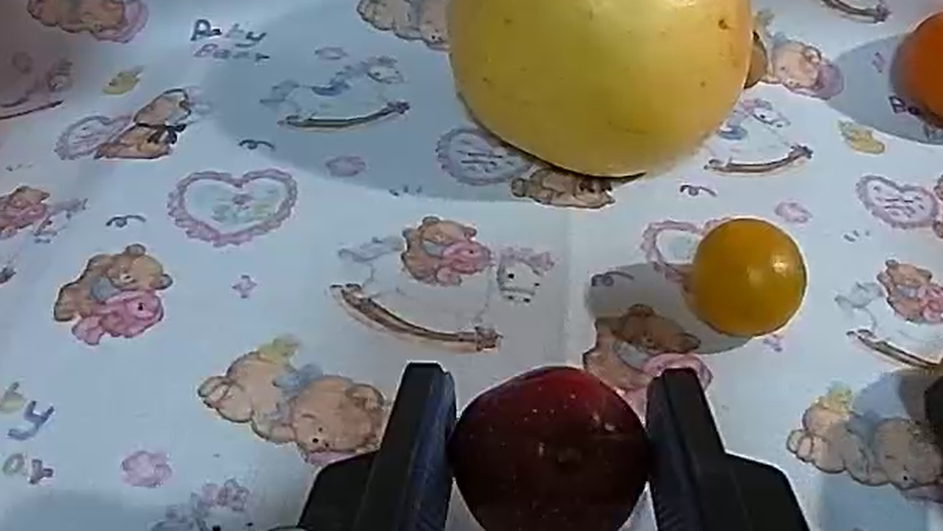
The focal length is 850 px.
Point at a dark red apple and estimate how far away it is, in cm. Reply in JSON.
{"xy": [548, 455], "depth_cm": 10.9}
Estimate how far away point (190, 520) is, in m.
0.149
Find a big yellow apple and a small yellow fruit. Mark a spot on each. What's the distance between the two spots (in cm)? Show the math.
Big yellow apple: at (602, 11), depth: about 20.2 cm
Small yellow fruit: at (748, 268), depth: about 19.2 cm
Offset in the image plane: about 7.0 cm
Depth offset = 20.2 - 19.2 = 1.0 cm
Straight-line distance = sqrt(offset in the image plane^2 + depth offset^2) = sqrt(7.0^2 + 1.0^2) = 7.1 cm
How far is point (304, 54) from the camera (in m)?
0.286
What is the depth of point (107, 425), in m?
0.162
